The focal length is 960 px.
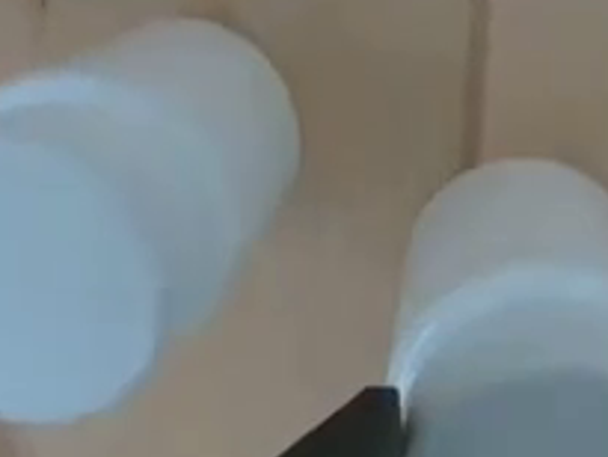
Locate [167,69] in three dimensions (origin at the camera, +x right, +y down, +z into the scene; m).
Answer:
(-0.019, -0.023, 0.146)

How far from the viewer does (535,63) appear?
163 millimetres

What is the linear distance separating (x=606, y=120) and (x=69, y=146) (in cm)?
9.4

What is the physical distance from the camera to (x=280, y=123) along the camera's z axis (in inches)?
6.51

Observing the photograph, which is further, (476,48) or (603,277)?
(476,48)

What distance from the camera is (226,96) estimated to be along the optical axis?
14.9cm

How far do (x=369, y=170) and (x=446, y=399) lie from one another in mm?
81

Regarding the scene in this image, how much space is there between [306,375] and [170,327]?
7.9 cm

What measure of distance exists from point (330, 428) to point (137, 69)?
0.069m

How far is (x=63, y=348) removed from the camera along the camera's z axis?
0.383ft

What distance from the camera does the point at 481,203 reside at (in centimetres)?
15.0

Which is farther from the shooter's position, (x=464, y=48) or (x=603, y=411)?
(x=464, y=48)

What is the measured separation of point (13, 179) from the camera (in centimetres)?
11.2

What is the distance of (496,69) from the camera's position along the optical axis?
165 mm

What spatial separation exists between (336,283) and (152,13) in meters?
0.058

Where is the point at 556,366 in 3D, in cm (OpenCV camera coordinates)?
(2.6, 1.4, 9.6)

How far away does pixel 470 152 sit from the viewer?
6.72 inches

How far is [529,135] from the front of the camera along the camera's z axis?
168 millimetres

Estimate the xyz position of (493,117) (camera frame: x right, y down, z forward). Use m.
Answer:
(0.034, -0.020, 0.168)

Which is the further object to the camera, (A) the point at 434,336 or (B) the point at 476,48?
(B) the point at 476,48

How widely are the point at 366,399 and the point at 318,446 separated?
0.048ft
